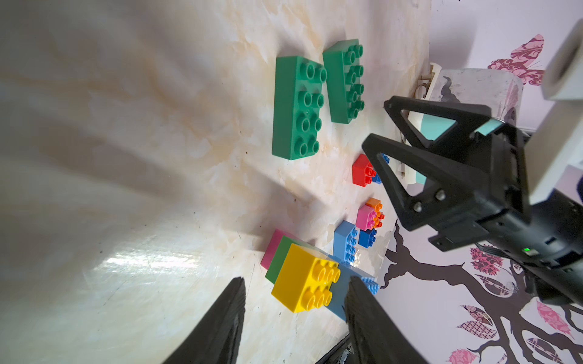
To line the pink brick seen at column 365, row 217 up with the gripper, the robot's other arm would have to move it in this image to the left.
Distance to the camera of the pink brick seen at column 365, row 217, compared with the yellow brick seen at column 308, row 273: farther.
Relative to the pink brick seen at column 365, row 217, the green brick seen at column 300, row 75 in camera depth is closer.
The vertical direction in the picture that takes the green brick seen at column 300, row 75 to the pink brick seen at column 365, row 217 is down.
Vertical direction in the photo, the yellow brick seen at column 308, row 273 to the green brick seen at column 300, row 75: up.
